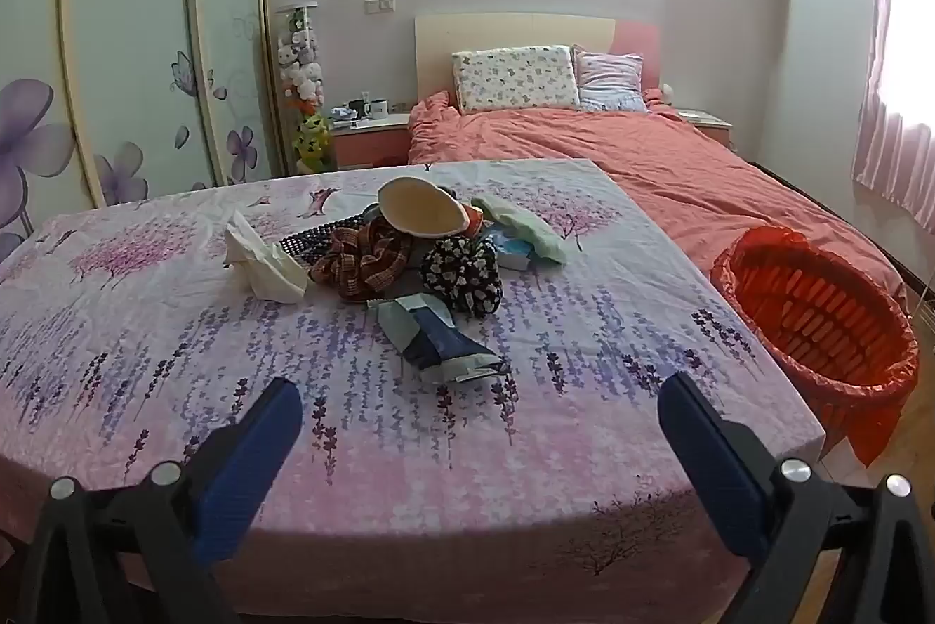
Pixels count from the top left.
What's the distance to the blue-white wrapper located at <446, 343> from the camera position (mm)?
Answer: Close to 283mm.
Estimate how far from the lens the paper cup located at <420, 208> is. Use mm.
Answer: Roughly 378mm from the viewpoint.
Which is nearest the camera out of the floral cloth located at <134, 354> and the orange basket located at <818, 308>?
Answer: The floral cloth is closer to the camera.
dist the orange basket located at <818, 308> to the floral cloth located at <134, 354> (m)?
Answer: About 0.814m, straight-line.
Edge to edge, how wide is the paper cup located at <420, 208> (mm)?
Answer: Best guess: 48mm.
